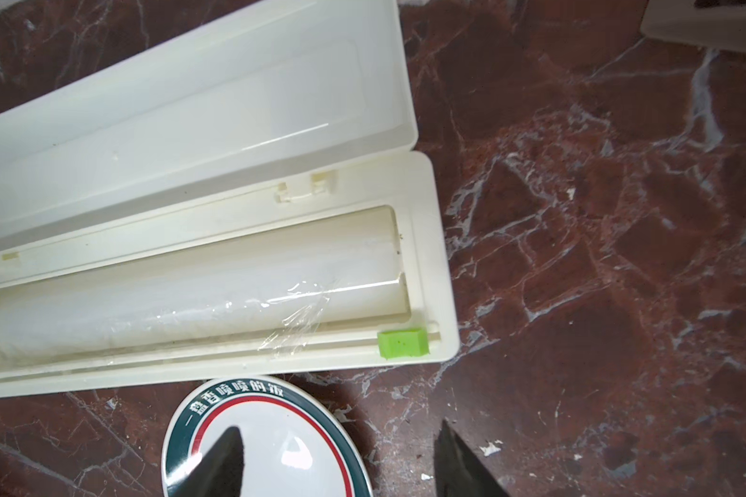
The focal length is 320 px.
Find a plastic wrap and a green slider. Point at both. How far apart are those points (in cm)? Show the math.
Plastic wrap: at (301, 311), depth ≈ 16.8 cm
Green slider: at (402, 342), depth ≈ 14.5 cm
Difference across the image ≈ 4.9 cm
Depth difference = 16.8 - 14.5 = 2.3 cm
Distance = sqrt(difference across the image^2 + depth difference^2) = sqrt(4.9^2 + 2.3^2) = 5.4 cm
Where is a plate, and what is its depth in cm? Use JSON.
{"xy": [295, 484], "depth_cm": 25.8}
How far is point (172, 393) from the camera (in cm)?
28.7
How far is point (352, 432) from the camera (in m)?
0.248
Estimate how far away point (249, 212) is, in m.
0.167
